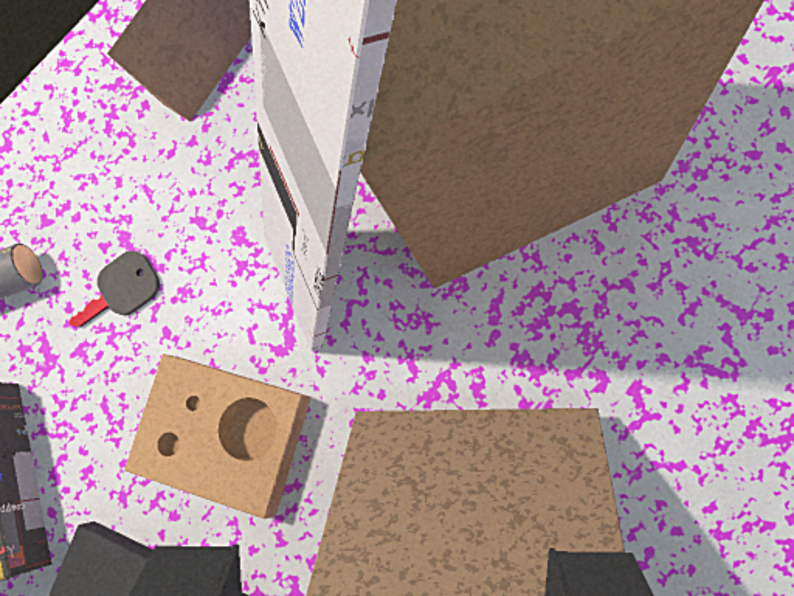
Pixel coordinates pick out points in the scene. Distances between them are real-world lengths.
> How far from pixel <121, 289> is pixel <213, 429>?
8.2 cm
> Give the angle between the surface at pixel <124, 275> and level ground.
0 degrees
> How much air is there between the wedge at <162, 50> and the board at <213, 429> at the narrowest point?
11.1 cm
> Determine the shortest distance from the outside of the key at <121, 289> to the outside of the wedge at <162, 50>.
6.6 cm
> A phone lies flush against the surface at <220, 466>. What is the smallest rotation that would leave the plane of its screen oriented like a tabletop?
0 degrees
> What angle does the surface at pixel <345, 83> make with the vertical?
20 degrees
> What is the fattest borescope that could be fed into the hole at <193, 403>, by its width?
0.6 cm
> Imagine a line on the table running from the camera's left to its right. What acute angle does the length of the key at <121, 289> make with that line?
34 degrees
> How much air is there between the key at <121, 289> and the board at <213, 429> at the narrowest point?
3.0 cm
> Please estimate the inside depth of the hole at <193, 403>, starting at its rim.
0.5 cm
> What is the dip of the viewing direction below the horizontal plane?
75 degrees
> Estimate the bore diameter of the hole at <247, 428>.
2.5 cm
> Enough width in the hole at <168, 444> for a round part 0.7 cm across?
yes
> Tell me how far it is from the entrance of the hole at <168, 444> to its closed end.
0.7 cm
